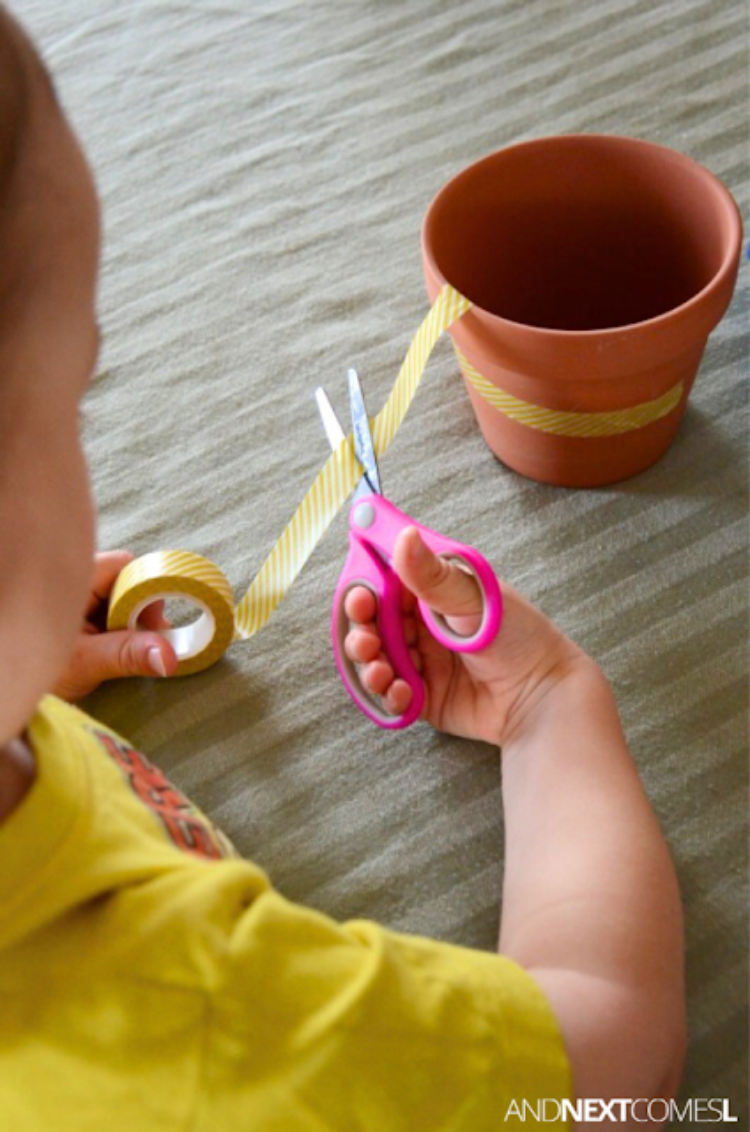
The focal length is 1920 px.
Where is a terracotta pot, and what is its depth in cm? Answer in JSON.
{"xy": [582, 298], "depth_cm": 82.3}
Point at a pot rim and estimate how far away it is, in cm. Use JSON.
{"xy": [627, 144], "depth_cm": 77.5}
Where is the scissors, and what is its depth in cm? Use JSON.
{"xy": [382, 575], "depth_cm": 70.6}
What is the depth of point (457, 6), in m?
1.028
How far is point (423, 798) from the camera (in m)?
0.705
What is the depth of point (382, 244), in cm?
90.5
